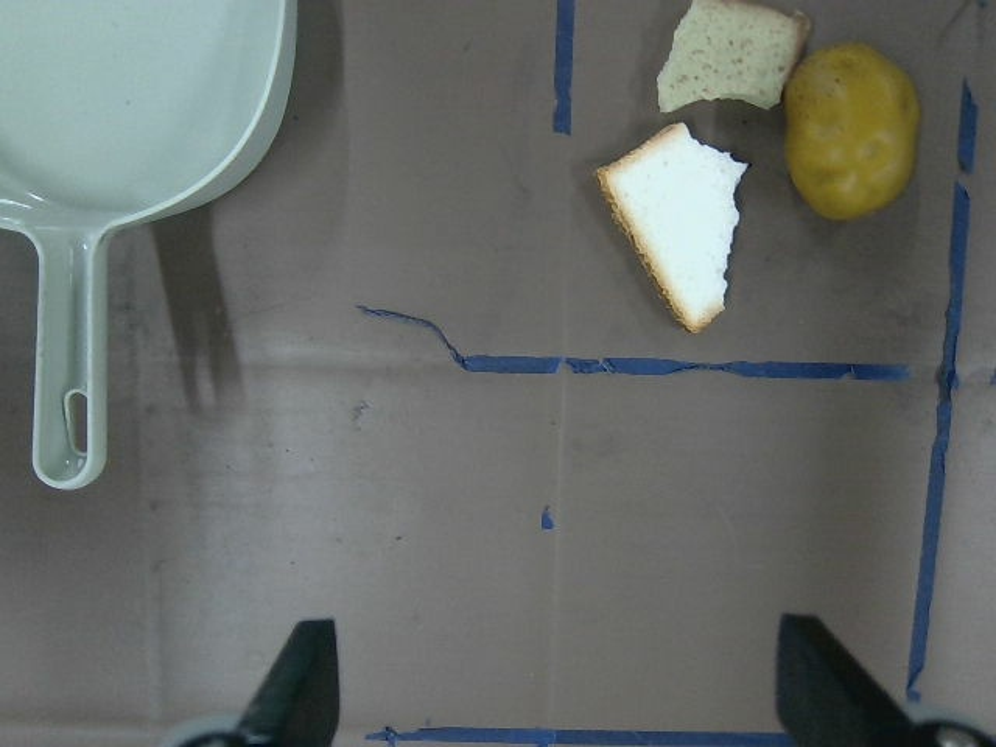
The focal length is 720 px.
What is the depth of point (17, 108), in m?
0.412
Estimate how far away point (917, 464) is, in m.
0.446
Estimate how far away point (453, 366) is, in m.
0.436
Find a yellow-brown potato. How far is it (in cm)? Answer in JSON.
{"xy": [852, 131], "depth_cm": 37.7}
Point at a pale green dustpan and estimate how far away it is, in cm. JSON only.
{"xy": [123, 92], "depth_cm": 41.2}
